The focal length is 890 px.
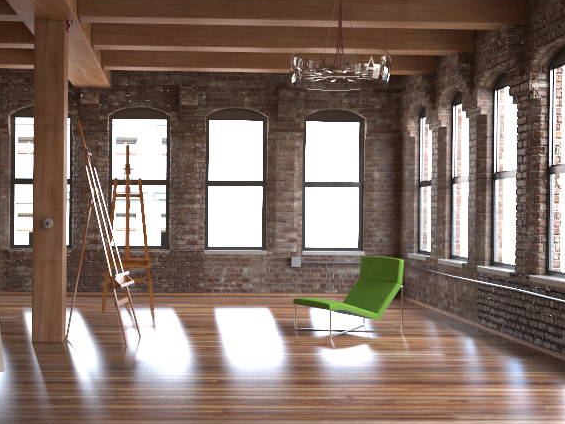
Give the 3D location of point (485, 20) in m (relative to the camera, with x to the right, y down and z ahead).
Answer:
(1.96, -1.86, 8.83)

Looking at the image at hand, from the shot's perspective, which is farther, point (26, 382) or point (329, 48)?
point (329, 48)

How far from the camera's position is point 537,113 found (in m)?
8.80

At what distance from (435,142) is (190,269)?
13.4 feet

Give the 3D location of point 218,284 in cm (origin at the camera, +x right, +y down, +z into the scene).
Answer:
(-97, 110, 1334)

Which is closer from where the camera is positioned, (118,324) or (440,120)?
(118,324)

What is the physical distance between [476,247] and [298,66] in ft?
13.8

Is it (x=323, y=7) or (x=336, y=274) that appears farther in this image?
(x=336, y=274)

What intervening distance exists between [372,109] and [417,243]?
7.04 ft

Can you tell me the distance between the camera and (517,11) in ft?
29.1

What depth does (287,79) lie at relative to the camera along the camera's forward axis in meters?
13.4

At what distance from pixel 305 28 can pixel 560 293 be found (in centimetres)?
408

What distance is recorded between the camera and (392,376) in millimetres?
6974

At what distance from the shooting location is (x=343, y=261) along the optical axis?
13.6 m

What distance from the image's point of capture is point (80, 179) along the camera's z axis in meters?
13.1

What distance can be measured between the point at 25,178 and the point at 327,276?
15.8 feet

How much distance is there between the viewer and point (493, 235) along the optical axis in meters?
10.2

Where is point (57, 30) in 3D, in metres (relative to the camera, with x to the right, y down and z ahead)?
(-2.14, -1.73, 8.31)

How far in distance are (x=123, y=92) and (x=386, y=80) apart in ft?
22.5

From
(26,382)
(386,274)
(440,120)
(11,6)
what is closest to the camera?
(26,382)

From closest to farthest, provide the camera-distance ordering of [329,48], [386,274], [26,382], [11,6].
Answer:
[26,382] < [329,48] < [11,6] < [386,274]

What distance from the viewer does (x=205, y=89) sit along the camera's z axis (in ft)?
43.5

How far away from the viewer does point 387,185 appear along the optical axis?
13669 millimetres
